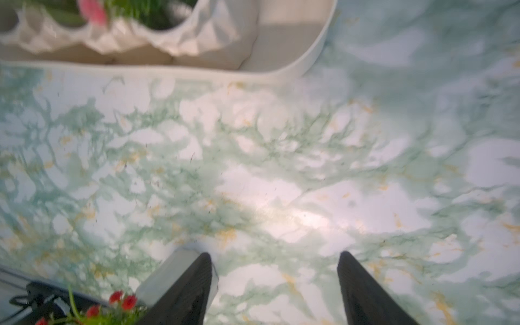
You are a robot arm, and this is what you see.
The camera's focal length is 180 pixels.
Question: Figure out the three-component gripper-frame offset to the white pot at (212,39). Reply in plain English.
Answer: The hand-frame displacement from the fingertips to the white pot at (212,39) is 1.8 inches left, 4.0 inches up and 3.9 inches forward.

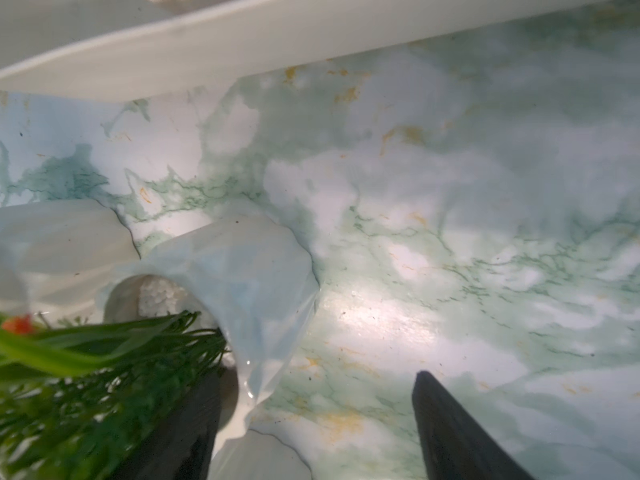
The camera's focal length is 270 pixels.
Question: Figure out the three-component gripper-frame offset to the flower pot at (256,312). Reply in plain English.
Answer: The hand-frame displacement from the fingertips to the flower pot at (256,312) is 0.9 inches left, 0.3 inches up and 1.1 inches forward.

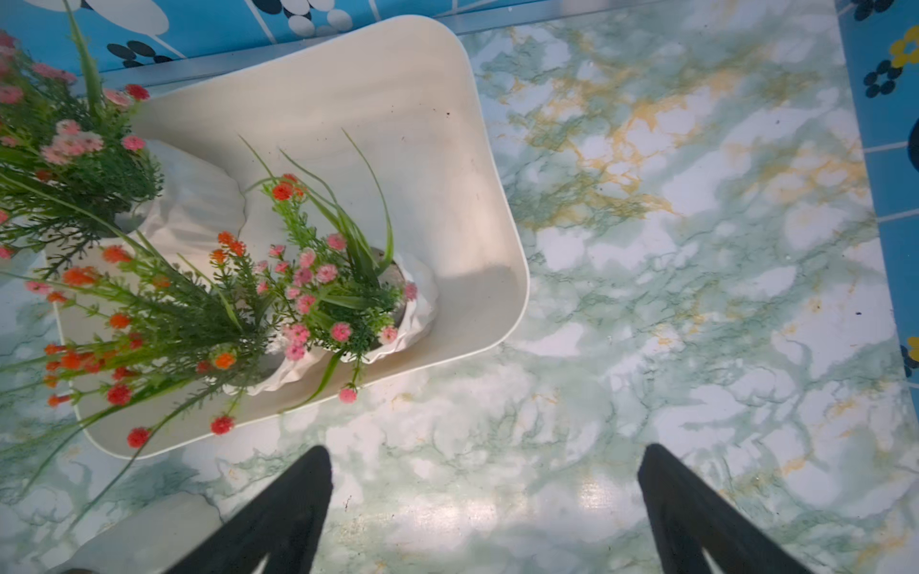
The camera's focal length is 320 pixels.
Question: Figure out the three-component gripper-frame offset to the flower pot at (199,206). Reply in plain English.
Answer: The hand-frame displacement from the fingertips to the flower pot at (199,206) is 9.5 inches left, 0.8 inches up and 8.1 inches forward.

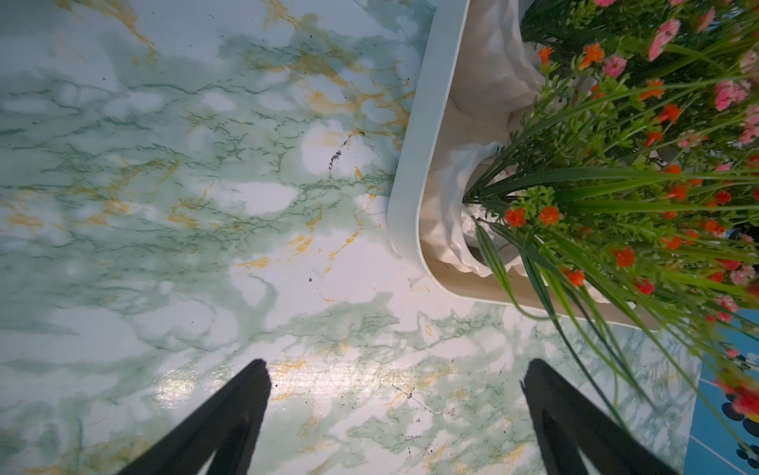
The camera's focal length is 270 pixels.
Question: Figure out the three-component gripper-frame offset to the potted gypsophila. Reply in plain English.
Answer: The hand-frame displacement from the fingertips to the potted gypsophila is 4.6 inches right, 1.7 inches up and 2.4 inches forward.

